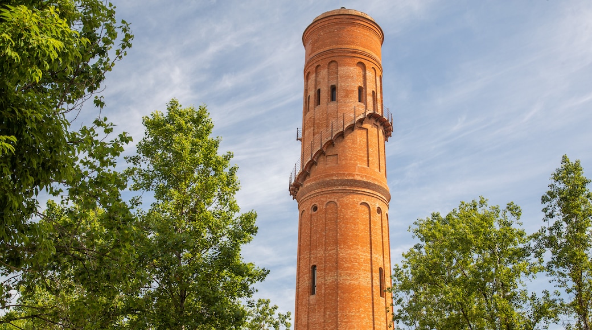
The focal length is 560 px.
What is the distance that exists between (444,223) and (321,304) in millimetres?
7698

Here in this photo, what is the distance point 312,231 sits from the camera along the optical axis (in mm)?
30266

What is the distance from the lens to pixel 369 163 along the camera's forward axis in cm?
3114

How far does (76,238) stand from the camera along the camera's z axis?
36.2ft

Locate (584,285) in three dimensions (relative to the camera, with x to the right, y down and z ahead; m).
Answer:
(8.72, 3.65, 17.00)

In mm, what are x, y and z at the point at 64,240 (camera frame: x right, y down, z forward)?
(-4195, 1364, 10180)

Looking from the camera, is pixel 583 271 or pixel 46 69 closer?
pixel 46 69

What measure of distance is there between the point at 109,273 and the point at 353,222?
19.4m

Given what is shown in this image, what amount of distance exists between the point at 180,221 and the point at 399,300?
9771 mm

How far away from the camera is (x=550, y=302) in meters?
17.5

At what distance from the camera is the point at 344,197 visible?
3002 centimetres

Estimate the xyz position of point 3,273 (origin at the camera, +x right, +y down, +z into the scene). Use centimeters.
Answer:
(-533, 198, 1027)

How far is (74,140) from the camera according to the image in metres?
9.83

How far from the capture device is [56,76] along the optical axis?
10555 millimetres

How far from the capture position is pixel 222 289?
17234 millimetres

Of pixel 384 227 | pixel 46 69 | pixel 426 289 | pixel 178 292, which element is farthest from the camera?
pixel 384 227

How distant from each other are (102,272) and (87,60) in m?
4.25

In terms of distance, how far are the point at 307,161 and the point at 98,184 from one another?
21640mm

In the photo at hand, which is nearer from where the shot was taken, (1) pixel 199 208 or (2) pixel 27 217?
(2) pixel 27 217

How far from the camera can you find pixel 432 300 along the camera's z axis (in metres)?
20.3

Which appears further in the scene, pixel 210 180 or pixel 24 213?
pixel 210 180

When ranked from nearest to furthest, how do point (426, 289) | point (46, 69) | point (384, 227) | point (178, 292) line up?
point (46, 69) → point (178, 292) → point (426, 289) → point (384, 227)

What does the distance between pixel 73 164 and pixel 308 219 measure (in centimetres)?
2176
